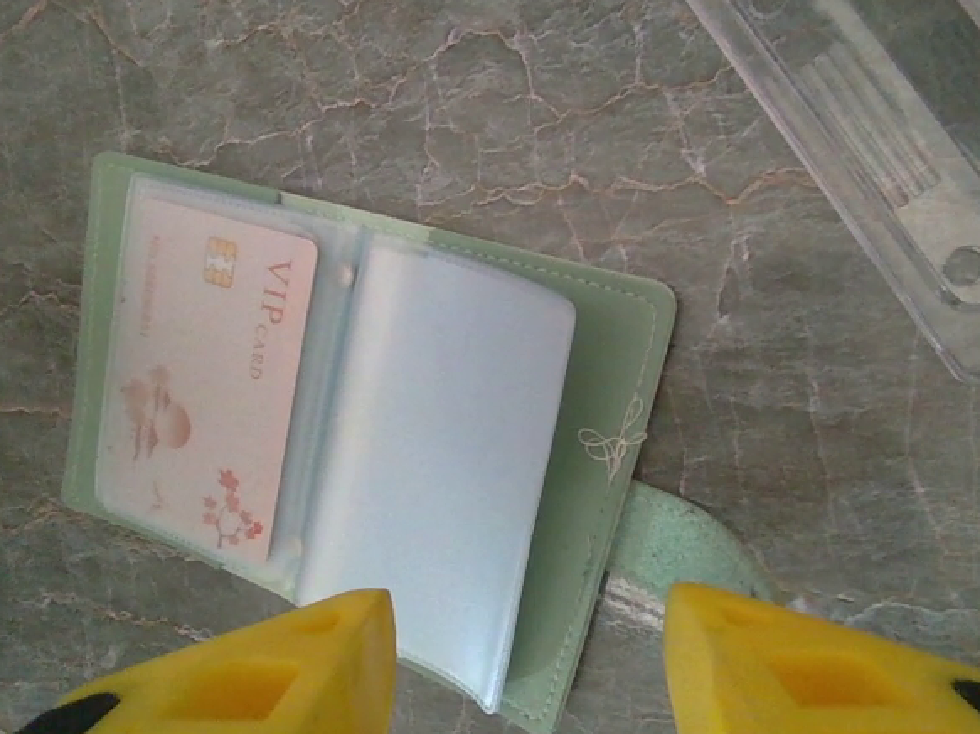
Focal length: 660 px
A crop window starts centred on the image; to bring it closer to the pale pink card @ column 206, row 389, should it slide left or right?

left

Suppose the planner mirrors the frame horizontally. Which side, left or right, holds the pale pink card @ column 206, row 389?

right

